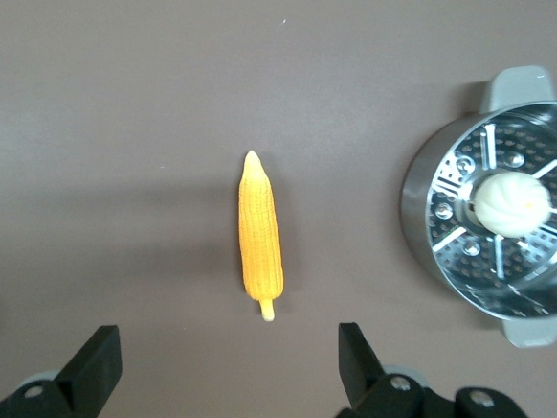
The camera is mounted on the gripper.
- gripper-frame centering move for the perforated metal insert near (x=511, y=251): 33.3 centimetres to the right, 4.5 centimetres down
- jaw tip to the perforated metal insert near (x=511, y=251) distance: 44.1 centimetres
